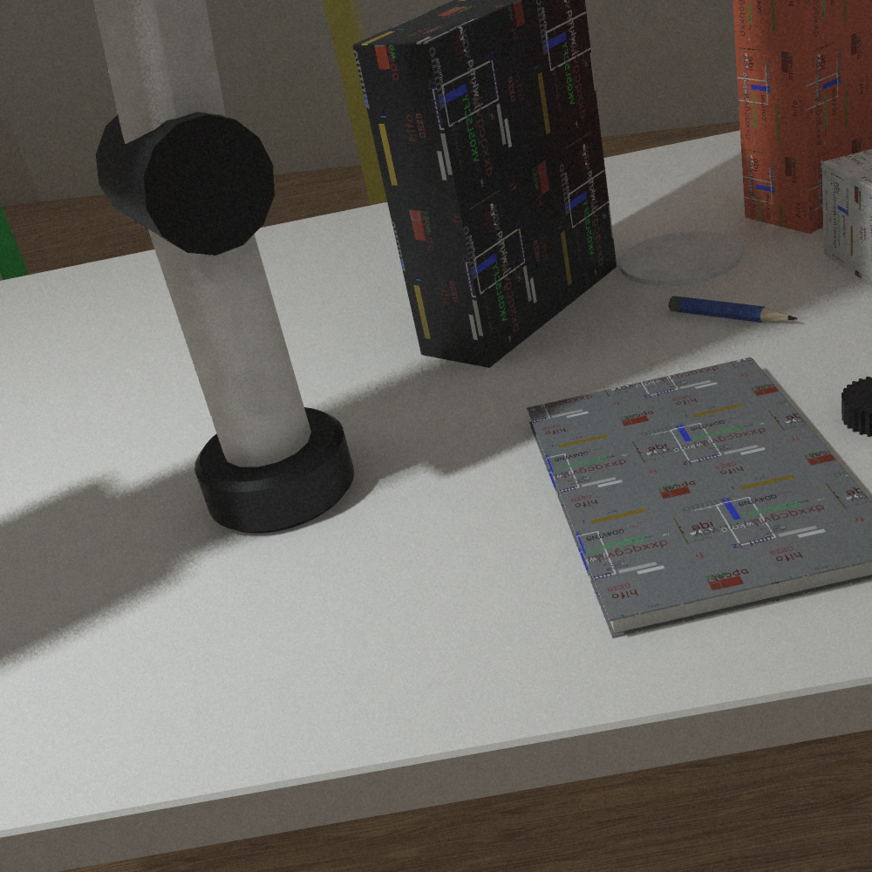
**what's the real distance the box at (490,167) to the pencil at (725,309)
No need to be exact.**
~181 millimetres

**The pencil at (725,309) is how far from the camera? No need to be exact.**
750 millimetres.

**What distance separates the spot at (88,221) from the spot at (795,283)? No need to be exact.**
Roughly 3304 millimetres.

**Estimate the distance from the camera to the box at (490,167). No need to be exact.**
Estimated at 719 millimetres.

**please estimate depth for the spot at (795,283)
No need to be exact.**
780 millimetres or so.

